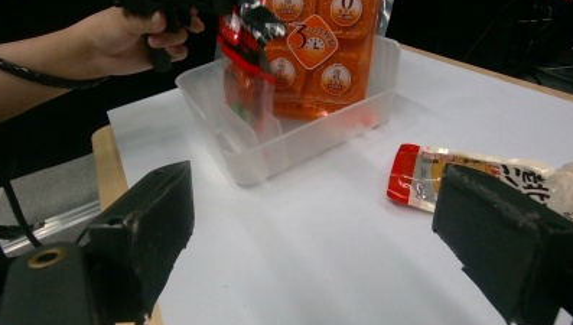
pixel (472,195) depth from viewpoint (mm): 75
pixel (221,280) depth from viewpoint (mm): 254
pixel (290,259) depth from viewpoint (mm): 262
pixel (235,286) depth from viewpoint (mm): 249
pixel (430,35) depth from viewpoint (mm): 1510
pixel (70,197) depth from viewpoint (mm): 1397
